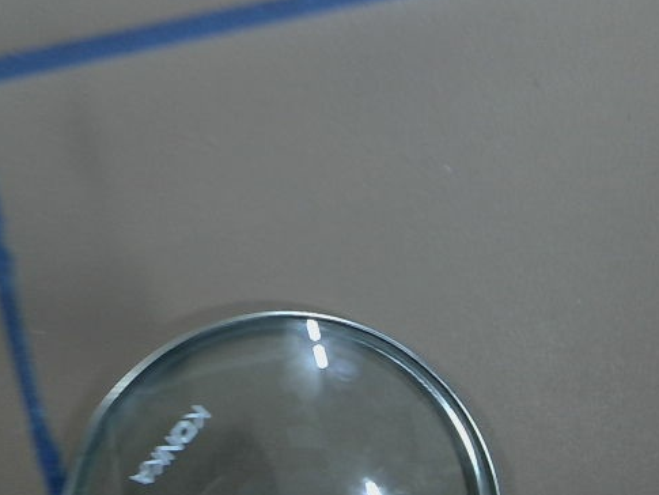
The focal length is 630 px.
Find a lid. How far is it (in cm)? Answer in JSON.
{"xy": [268, 412], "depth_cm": 24.7}
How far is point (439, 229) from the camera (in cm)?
26.3
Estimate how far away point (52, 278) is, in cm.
24.9
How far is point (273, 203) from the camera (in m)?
0.257
